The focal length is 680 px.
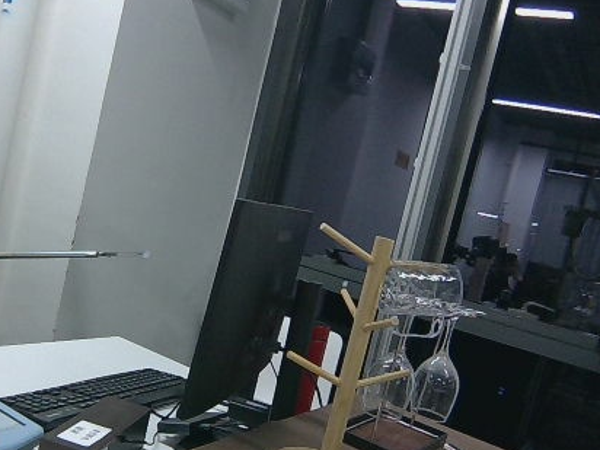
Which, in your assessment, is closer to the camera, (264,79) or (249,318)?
(249,318)

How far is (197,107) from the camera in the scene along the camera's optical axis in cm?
266.0

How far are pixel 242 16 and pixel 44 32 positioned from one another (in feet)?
2.72

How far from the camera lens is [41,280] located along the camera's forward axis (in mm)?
2279

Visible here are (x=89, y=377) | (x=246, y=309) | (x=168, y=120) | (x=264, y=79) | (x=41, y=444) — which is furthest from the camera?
(x=264, y=79)

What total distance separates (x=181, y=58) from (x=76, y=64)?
0.42 m

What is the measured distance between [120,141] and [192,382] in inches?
62.15

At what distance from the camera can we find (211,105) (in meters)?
2.74

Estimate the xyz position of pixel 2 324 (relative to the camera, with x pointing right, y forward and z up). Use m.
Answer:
(-1.066, 2.337, -0.354)

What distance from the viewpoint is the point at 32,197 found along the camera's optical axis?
2.30 meters

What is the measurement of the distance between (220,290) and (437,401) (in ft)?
1.52

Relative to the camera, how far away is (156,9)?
2.35 m

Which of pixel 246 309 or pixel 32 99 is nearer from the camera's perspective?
pixel 246 309

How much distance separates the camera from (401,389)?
108.8 centimetres

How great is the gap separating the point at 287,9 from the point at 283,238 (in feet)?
6.80

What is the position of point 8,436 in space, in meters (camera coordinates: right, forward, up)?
(-0.421, 0.937, -0.305)

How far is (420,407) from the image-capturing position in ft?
3.88

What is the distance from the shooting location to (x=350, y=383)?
88.9cm

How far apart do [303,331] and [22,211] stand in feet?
5.08

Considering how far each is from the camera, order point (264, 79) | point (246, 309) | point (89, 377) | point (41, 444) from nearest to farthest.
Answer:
point (41, 444)
point (246, 309)
point (89, 377)
point (264, 79)

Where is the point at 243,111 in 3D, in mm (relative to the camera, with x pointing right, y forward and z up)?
(-244, 2952, 493)

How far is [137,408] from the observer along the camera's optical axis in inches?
43.00
